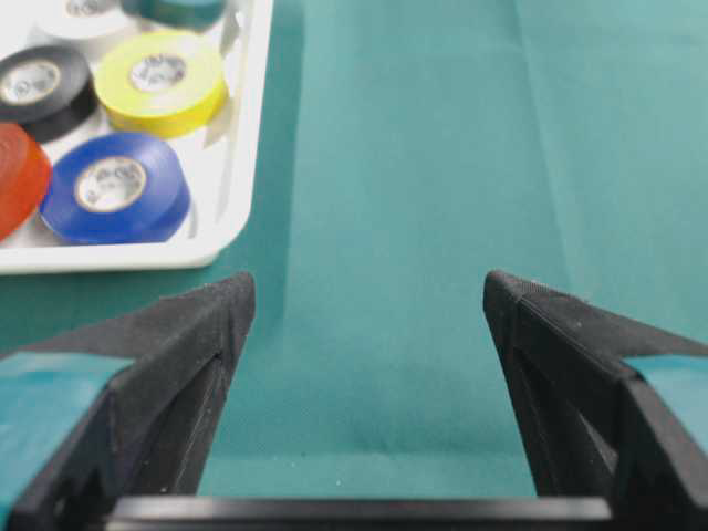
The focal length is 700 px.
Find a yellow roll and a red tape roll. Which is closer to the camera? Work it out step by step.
Yellow roll: pixel (160, 85), depth ~ 41.5 cm
Red tape roll: pixel (25, 166), depth ~ 35.8 cm
Comparison: 35.8 < 41.5
Closer to the camera: red tape roll
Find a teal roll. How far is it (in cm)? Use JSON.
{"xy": [175, 17], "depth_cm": 44.1}
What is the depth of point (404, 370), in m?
0.316
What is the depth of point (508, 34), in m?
0.447
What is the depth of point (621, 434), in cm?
9.8
